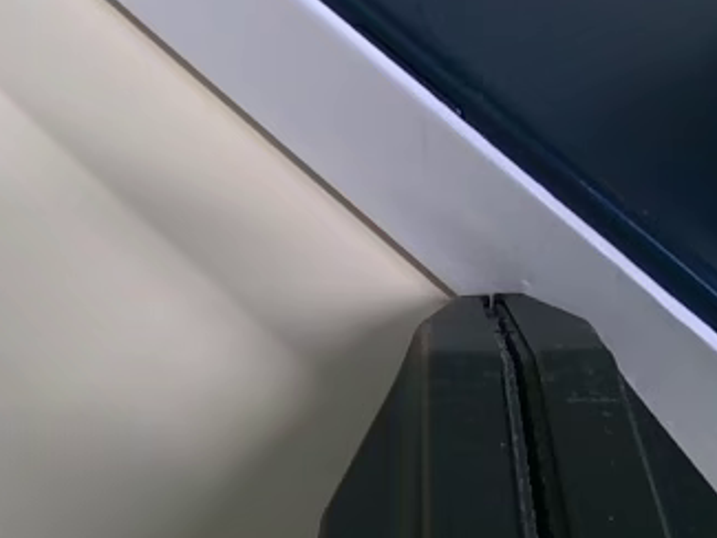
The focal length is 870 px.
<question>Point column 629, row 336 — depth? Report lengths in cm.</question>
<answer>9.1 cm</answer>
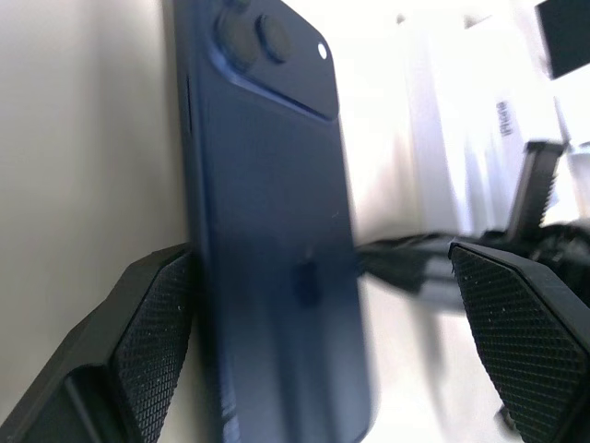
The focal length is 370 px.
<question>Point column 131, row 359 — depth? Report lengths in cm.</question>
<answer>6.1 cm</answer>
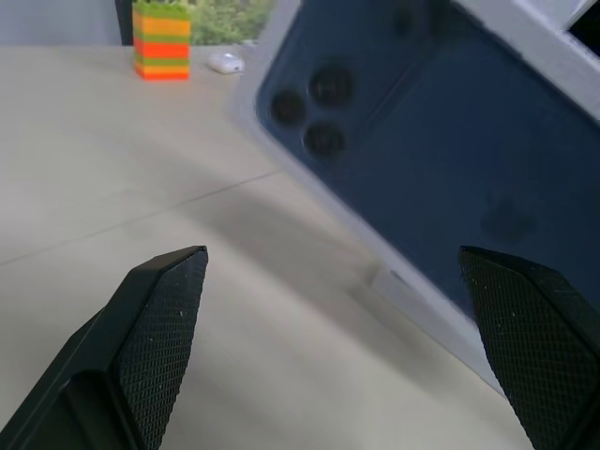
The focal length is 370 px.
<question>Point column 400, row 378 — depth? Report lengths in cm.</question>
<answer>20.8 cm</answer>
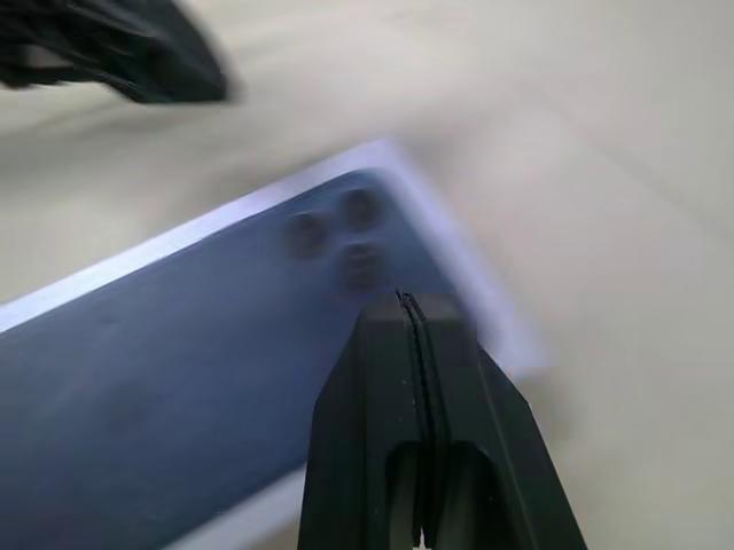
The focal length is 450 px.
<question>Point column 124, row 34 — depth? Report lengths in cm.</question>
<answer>12.7 cm</answer>
